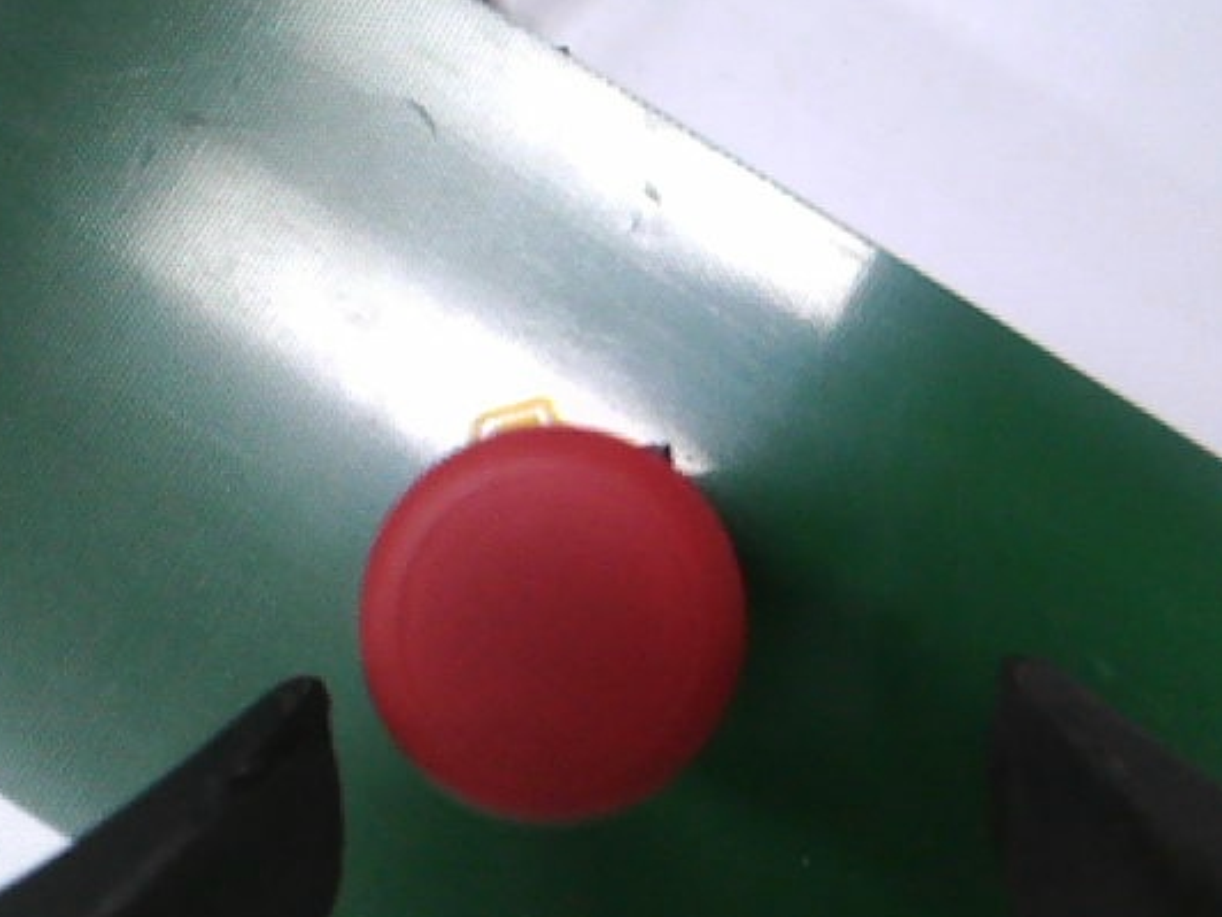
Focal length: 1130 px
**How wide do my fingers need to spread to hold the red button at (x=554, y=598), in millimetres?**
Roughly 37 millimetres.

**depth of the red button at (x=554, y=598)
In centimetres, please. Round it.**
Roughly 11 centimetres.

